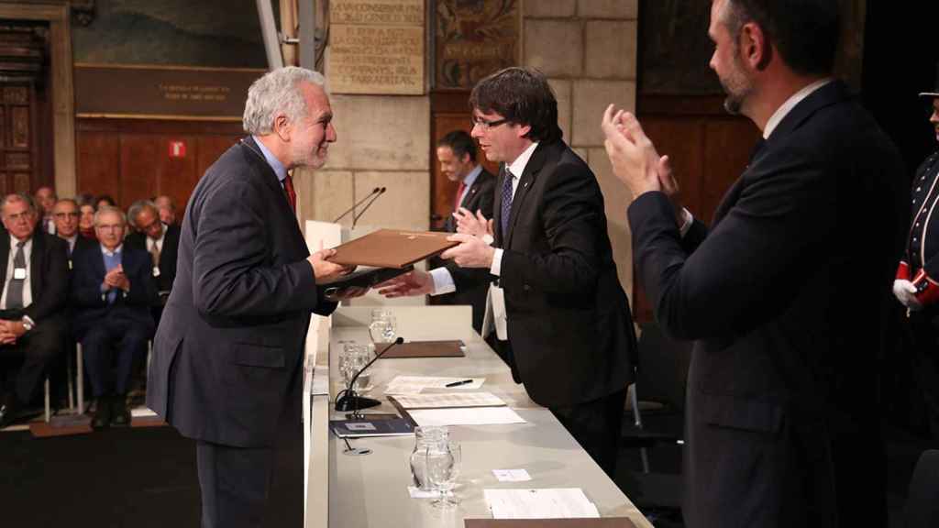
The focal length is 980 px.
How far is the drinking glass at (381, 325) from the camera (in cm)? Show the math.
Endpoints: (382, 308), (382, 343)
Real span ≈ 13.3 cm
Apparent span = 343 − 308 = 35 px
Distance from the camera = focal length × real span ÷ apparent span = 980 × 13.3 ÷ 35 = 372.4 cm
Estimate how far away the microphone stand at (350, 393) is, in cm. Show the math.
Endpoints: (402, 337), (344, 411)
Real span ≈ 27.7 cm
Apparent span = √((402 − 344)² + (411 − 337)²) = 94 px
Distance from the camera = focal length × real span ÷ apparent span = 980 × 27.7 ÷ 94 = 288.8 cm
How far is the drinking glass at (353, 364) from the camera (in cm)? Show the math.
Endpoints: (357, 342), (357, 391)
Real span ≈ 15.6 cm
Apparent span = 391 − 342 = 49 px
Distance from the camera = focal length × real span ÷ apparent span = 980 × 15.6 ÷ 49 = 312.0 cm
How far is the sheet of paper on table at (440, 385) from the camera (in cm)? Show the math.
Endpoints: (386, 386), (484, 382)
Real span ≈ 32.1 cm
Apparent span = √((484 − 386)² + (386 − 382)²) = 98 px
Distance from the camera = focal length × real span ÷ apparent span = 980 × 32.1 ÷ 98 = 321.0 cm
